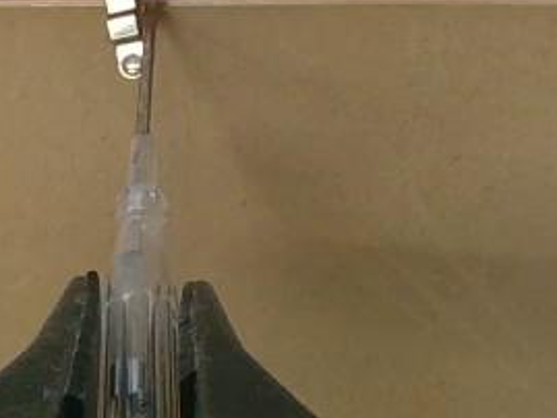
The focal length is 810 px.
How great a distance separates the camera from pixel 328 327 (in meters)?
0.200

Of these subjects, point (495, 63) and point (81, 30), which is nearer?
point (495, 63)

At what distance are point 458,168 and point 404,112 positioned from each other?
1.7cm

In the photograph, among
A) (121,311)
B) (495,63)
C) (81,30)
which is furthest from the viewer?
(81,30)

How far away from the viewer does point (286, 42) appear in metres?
0.193

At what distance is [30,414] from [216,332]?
0.036 metres

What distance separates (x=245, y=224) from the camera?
0.201 metres

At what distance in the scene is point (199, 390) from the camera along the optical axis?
9.3 centimetres

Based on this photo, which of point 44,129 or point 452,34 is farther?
point 44,129

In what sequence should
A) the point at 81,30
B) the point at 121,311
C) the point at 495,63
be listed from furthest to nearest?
the point at 81,30, the point at 495,63, the point at 121,311

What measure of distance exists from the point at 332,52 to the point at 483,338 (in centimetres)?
7.4

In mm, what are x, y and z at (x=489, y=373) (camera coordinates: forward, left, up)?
(193, -48, -38)

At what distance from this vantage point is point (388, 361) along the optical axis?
197mm

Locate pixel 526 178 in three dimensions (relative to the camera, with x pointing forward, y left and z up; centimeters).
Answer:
(18.5, -5.4, 0.7)

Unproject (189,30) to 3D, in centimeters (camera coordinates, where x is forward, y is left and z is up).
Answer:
(19.8, 2.2, 4.4)

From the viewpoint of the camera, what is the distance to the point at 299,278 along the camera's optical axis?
200 mm

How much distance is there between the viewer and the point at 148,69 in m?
0.199

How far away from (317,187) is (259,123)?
21mm

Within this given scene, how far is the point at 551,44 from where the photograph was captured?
0.594ft

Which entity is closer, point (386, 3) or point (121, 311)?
point (121, 311)

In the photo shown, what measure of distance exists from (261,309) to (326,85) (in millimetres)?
57

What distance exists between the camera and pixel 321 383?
20.2 cm
